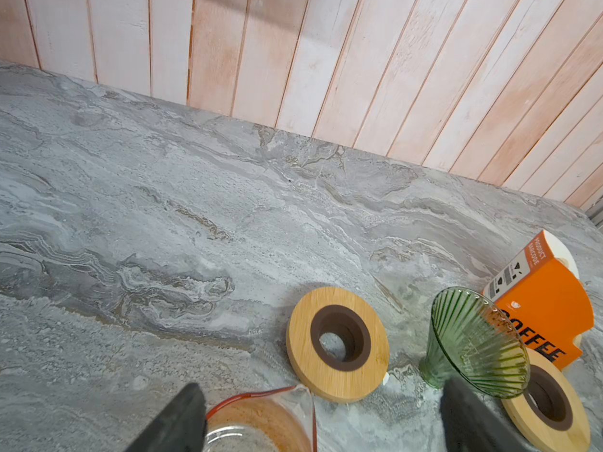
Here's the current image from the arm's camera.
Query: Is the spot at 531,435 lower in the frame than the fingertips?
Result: Yes.
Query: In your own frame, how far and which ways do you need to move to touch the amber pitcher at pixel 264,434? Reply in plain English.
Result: Shift 4.3 cm to the left, 17.2 cm down and 9.3 cm forward.
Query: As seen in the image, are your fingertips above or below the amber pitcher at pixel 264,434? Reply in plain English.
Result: The fingertips appear above the amber pitcher at pixel 264,434 in the image.
